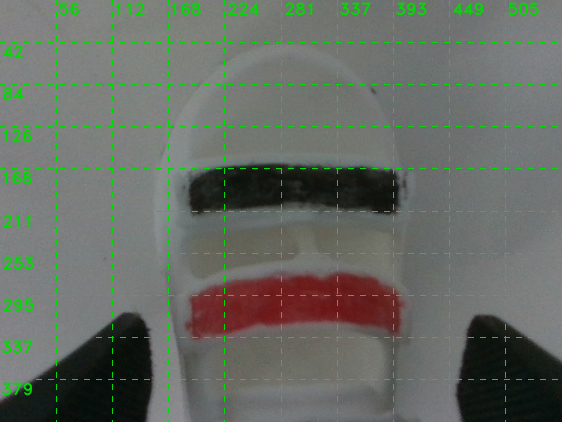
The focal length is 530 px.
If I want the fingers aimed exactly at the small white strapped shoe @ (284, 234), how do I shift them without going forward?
Left by 0.5 cm / up by 3.0 cm
